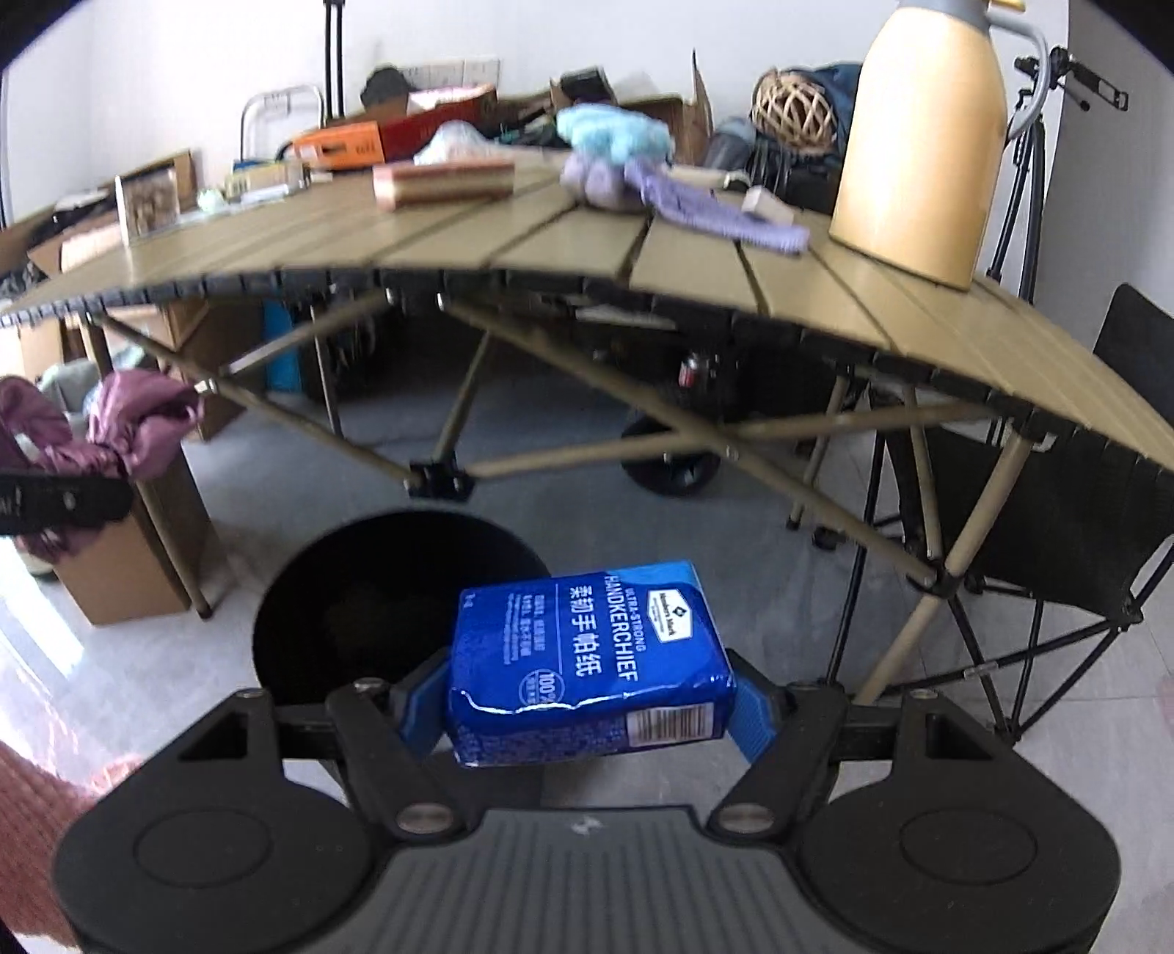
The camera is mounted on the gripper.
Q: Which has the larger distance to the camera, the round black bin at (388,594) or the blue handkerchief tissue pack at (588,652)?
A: the round black bin
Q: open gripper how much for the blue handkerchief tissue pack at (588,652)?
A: 0.064 meters
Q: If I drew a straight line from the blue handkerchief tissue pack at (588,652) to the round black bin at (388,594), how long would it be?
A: 0.373 meters
